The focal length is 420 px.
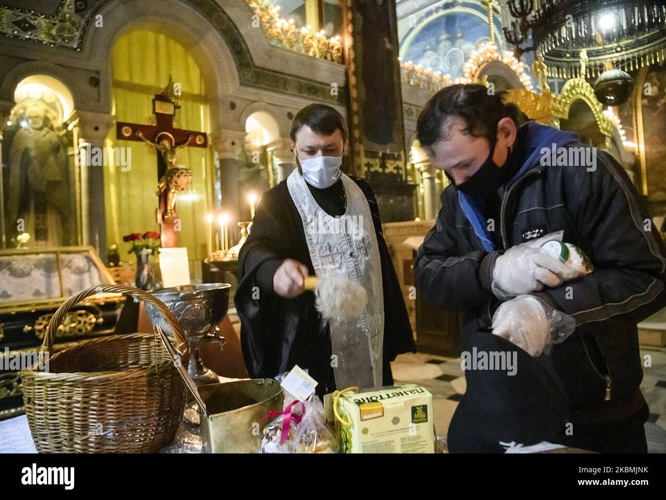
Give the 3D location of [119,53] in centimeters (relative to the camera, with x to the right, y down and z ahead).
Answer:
(-342, -315, 675)

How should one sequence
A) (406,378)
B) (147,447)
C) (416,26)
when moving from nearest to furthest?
(147,447) → (406,378) → (416,26)

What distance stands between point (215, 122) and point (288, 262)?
211 inches

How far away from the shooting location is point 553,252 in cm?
79

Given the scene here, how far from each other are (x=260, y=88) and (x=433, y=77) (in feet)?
14.4

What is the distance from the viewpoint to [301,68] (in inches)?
258

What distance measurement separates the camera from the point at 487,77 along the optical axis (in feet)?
32.8

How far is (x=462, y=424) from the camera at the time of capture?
1.11 m

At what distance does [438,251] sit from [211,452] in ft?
2.50

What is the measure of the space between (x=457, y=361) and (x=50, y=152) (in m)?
6.38

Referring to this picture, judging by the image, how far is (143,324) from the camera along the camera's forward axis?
2323mm

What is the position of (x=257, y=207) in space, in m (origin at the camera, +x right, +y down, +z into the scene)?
(-0.26, -0.14, 1.44)

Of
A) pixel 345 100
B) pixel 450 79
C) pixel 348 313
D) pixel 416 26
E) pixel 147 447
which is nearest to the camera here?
pixel 147 447

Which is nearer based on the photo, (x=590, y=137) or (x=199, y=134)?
(x=199, y=134)

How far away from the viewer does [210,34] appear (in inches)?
222

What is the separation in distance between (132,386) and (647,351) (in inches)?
204

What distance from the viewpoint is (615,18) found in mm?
3404

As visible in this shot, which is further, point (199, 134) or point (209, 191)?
point (209, 191)

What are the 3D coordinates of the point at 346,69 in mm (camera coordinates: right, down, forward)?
(218, -3003, 7003)

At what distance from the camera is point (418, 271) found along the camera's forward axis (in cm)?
119

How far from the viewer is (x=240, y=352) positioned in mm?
2239

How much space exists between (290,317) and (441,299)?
490 mm

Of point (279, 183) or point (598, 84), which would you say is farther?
point (598, 84)
